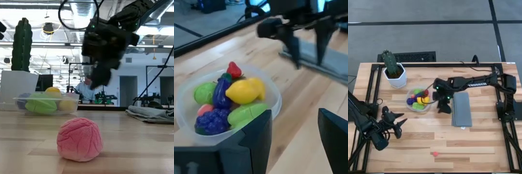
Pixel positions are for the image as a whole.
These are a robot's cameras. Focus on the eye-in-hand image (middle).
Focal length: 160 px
Q1. Side offset from my fingertips to the yellow lemon near x=245, y=90? A rough figure will do.
A1. Roughly 70 mm to the left for the yellow lemon near x=245, y=90.

